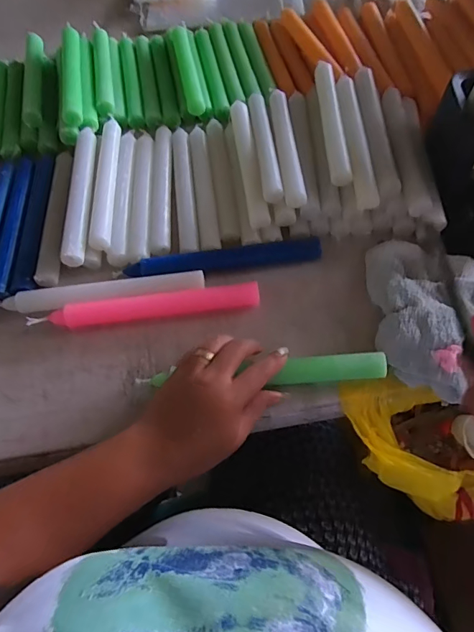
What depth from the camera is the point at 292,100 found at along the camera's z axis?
52.3cm

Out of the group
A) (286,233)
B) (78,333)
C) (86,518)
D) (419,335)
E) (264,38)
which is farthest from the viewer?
(264,38)

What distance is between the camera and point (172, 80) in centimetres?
58.3

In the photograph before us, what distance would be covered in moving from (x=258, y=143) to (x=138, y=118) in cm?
18.1

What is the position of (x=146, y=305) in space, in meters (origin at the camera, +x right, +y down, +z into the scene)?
(-0.092, -0.011, 0.417)

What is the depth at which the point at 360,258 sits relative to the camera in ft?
1.422

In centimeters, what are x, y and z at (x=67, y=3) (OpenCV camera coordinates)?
(-30.6, -56.6, 74.8)

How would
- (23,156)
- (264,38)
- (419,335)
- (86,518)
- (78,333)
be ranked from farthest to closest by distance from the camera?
(264,38) > (23,156) > (78,333) > (419,335) > (86,518)

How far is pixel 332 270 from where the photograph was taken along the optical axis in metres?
0.429

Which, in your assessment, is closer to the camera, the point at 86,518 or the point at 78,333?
the point at 86,518

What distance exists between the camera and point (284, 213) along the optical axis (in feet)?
1.440

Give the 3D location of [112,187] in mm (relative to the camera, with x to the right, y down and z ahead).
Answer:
(-143, -147, 475)

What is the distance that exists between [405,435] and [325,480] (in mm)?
108

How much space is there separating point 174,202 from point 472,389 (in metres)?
0.352

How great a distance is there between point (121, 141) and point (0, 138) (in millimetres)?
162

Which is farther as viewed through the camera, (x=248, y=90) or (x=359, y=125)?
(x=248, y=90)

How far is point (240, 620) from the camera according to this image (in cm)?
20.4

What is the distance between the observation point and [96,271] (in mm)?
443

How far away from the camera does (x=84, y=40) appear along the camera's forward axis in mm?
598

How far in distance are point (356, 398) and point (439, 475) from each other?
0.393 feet

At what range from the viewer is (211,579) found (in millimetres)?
228

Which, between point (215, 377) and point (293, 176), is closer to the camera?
point (215, 377)

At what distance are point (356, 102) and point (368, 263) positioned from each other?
8.09 inches
